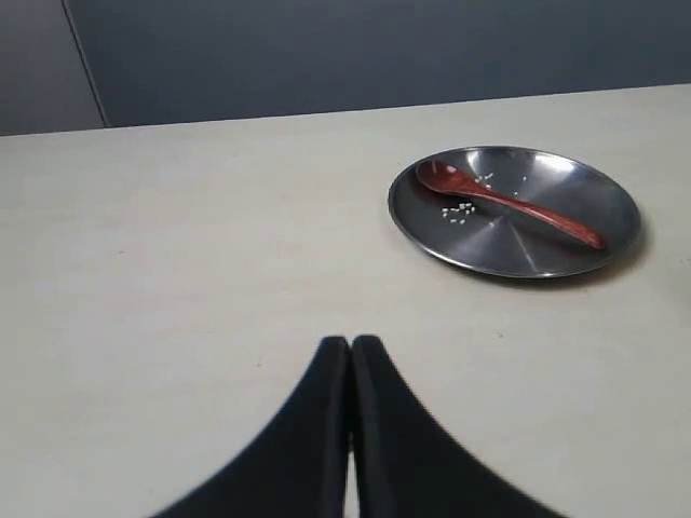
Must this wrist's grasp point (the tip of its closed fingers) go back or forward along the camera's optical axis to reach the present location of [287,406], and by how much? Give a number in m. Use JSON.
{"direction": "back", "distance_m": 0.033}

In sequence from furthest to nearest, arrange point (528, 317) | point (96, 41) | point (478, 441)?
1. point (96, 41)
2. point (528, 317)
3. point (478, 441)

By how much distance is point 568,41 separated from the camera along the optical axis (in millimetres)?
958

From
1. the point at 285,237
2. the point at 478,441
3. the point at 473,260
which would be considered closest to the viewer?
the point at 478,441

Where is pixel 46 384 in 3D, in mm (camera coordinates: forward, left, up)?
(339, 187, -94)

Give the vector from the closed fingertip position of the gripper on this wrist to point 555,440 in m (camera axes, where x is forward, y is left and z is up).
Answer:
(0.171, -0.113, -0.080)

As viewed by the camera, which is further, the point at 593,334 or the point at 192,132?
the point at 192,132

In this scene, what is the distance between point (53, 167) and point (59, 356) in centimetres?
30.1

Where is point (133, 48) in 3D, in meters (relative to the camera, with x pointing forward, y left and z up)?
(0.905, 0.355, 0.316)

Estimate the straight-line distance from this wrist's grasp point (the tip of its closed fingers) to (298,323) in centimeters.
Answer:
25.6

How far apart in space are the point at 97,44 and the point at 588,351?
88.8 cm

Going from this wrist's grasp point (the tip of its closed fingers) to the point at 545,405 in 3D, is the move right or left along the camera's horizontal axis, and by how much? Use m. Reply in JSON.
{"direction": "right", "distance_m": 0.115}

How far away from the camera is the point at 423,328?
362 millimetres

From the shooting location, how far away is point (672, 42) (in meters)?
0.975

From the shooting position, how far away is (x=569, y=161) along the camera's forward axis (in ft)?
1.653

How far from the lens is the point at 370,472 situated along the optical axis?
0.224 ft

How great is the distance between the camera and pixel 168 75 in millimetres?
938

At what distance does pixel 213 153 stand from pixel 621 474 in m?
0.480

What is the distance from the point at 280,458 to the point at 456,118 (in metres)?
0.617

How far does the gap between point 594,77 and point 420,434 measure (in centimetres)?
108.3

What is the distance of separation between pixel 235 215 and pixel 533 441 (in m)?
0.312

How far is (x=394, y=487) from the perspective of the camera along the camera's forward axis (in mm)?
63

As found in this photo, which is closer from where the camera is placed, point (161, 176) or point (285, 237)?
point (285, 237)

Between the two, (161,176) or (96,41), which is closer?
(161,176)

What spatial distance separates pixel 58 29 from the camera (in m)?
0.870

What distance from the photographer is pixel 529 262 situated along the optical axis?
408 mm

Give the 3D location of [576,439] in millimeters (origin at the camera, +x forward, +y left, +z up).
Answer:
(291, -126, -111)
